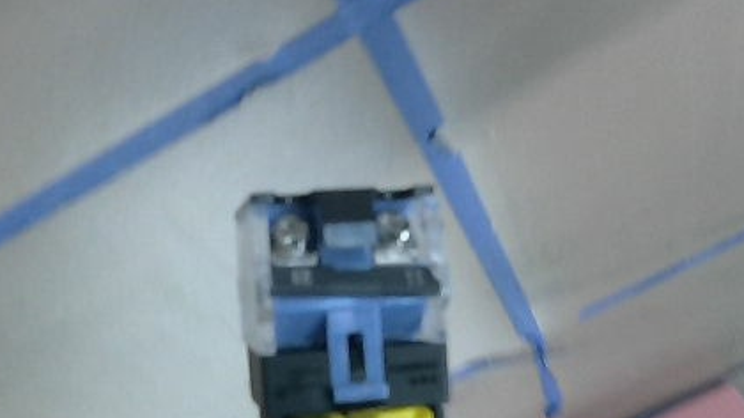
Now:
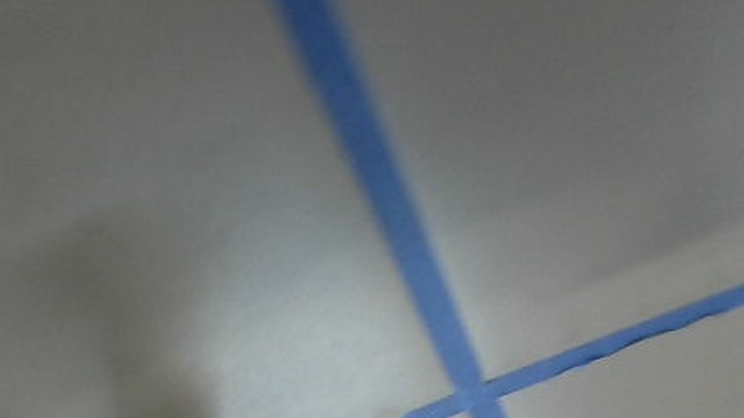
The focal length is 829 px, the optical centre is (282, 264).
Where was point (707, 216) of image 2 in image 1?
out of view
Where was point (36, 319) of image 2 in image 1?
out of view
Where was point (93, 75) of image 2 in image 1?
out of view
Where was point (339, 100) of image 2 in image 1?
out of view
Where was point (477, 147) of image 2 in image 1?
out of view
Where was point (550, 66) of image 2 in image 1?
out of view
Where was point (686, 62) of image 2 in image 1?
out of view
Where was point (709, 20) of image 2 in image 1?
out of view
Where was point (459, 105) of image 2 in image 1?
out of view
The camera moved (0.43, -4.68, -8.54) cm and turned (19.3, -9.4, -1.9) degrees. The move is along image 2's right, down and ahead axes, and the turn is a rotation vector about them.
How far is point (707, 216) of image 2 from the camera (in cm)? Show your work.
Match in image 1: out of view, so can't triangulate
Depth by eye ≈ 24.6 cm
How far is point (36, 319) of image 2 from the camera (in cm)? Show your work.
Match in image 1: out of view, so can't triangulate
Depth by eye ≈ 22.7 cm
